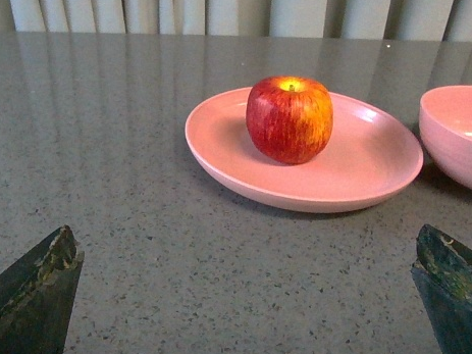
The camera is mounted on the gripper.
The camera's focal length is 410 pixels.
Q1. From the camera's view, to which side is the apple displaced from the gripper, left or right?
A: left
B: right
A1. B

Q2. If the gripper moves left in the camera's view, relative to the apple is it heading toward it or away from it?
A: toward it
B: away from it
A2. B

